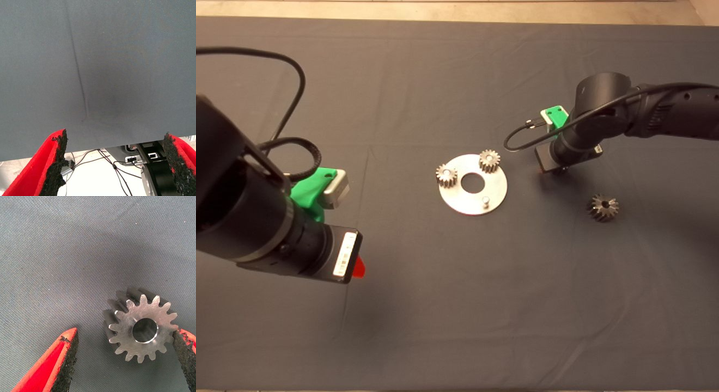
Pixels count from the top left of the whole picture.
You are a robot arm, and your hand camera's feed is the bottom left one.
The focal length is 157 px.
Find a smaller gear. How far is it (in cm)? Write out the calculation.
Pixel: (142, 327)
Opposite edges: (105, 310), (170, 342)
Apparent size = sqrt((170 - 105)^2 + (342 - 310)^2) = 72 px
Real size ≈ 4.2 cm
Depth = focal length * real size / apparent size = 157 * 4.2 / 72 = 9.2 cm
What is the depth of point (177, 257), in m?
0.11
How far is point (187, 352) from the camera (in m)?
0.08
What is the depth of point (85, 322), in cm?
11.1
